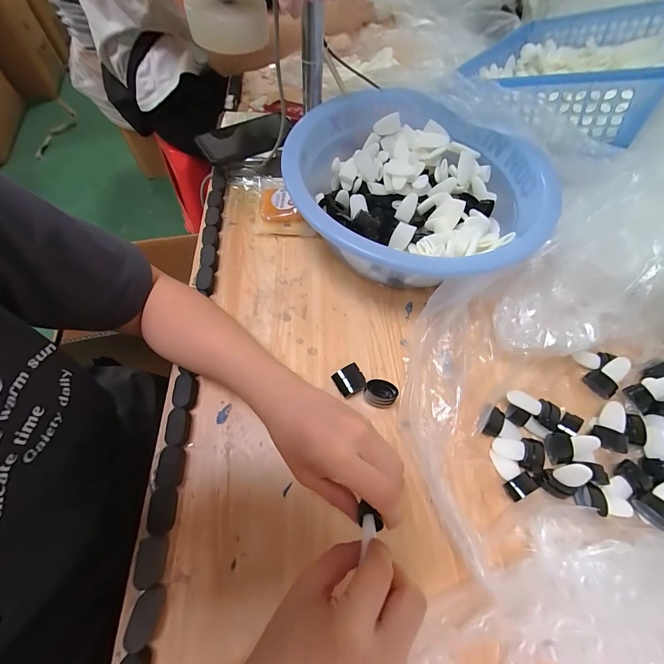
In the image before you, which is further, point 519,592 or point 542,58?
point 542,58

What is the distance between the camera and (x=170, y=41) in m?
0.642

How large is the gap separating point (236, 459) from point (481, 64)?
2.566ft

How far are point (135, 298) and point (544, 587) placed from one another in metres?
0.437

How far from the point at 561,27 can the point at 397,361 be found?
85.0 cm

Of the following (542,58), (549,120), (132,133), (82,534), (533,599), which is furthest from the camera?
(132,133)

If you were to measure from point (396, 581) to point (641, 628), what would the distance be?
0.735 ft

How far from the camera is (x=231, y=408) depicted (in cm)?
34.1

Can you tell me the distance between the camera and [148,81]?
0.670 meters

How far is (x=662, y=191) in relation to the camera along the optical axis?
37.8 cm

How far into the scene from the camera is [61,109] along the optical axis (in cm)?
176.5

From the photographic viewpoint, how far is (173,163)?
88.9cm

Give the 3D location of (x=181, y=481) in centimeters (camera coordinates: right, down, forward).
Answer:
(-15.0, 14.9, 30.3)

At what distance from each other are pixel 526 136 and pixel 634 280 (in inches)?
9.83

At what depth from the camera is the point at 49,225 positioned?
23.4 cm

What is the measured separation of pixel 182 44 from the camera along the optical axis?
0.644 meters

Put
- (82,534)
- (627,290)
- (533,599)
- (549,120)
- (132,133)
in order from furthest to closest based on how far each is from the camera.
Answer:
(132,133), (549,120), (627,290), (82,534), (533,599)

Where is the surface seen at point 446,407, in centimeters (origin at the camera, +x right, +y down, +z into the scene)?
(12.4, 8.2, 33.1)

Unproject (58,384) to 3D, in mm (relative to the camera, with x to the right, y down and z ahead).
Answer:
(-233, 45, 259)

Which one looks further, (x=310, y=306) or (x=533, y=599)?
(x=310, y=306)

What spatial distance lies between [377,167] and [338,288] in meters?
0.216

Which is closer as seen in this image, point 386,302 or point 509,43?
point 386,302

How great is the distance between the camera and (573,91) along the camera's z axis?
40.0 centimetres
